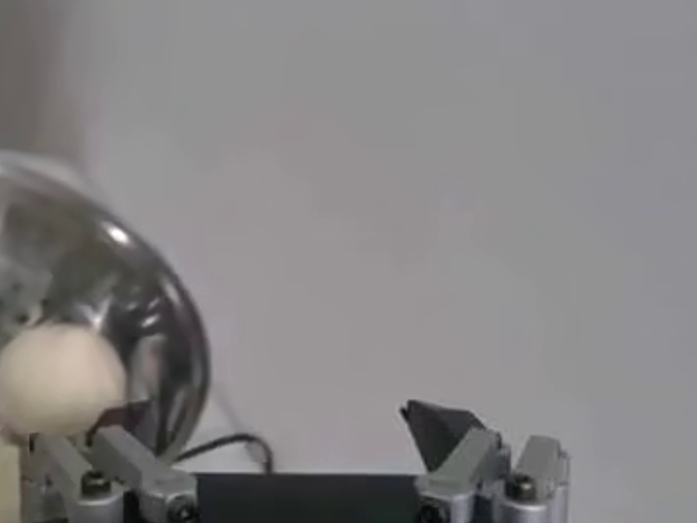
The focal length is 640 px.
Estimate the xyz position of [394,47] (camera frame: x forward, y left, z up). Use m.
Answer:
(0.536, -0.035, 0.175)

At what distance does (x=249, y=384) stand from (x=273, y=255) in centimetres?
13.4

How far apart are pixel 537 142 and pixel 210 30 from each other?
1.397ft

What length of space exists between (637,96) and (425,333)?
0.701 feet

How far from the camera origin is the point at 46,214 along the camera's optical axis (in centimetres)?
41.0

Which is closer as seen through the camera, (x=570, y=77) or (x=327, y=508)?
(x=327, y=508)

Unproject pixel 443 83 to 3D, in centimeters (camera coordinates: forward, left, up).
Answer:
(50.4, -7.0, 13.6)

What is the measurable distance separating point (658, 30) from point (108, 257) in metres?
0.362

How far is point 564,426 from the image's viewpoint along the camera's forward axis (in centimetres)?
43.4

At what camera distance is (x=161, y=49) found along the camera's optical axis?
780 mm

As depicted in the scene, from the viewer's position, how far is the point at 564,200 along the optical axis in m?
0.440

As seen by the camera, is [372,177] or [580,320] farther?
[372,177]

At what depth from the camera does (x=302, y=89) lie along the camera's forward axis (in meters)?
0.608

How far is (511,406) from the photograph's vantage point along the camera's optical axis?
458 mm

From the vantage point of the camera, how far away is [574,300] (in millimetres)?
434

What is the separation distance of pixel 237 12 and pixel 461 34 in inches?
11.40

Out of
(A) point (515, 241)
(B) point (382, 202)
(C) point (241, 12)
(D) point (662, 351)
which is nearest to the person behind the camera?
(D) point (662, 351)

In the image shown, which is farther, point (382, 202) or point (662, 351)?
point (382, 202)

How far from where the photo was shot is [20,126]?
1.086 m

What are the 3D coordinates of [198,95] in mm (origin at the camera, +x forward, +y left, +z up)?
(724, 174, 192)

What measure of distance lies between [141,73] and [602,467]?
0.689 m

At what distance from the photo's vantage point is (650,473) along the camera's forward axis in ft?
1.313

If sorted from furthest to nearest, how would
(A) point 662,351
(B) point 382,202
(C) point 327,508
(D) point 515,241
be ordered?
1. (B) point 382,202
2. (D) point 515,241
3. (A) point 662,351
4. (C) point 327,508
